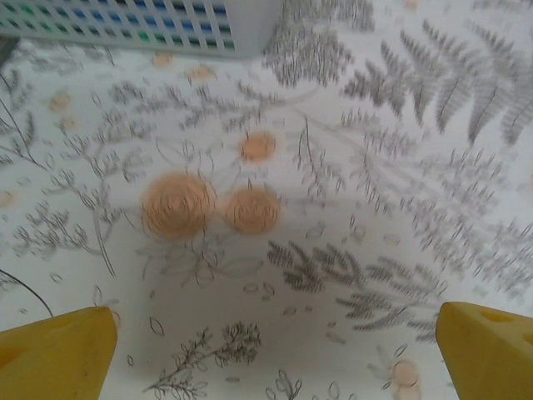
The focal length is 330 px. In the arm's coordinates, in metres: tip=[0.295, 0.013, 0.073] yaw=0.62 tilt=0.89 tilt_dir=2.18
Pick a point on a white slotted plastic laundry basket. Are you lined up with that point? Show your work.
White slotted plastic laundry basket: at (228, 28)
Where the gripper would land, going straight down: (274, 331)
Error right in the image ≈ -0.023 m
Error up in the image ≈ 0.149 m
Image right, in the arm's axes = (cos(yaw), sin(yaw)) = (cos(0.62), sin(0.62)) = (0.814, 0.581)
Image up, in the arm's axes = (-sin(yaw), cos(yaw)) = (-0.581, 0.814)
Move = error right × image right + error up × image up = -0.023 × (0.814, 0.581) + 0.149 × (-0.581, 0.814) = (-0.105, 0.108) m
New position = tip + move = (0.295, 0.013) + (-0.105, 0.108) = (0.190, 0.121) m
Length of the move = √((-0.105)² + 0.108²) = 0.151 m
Lined up (within 0.02 m)? 0.151 ≥ 0.02, so no
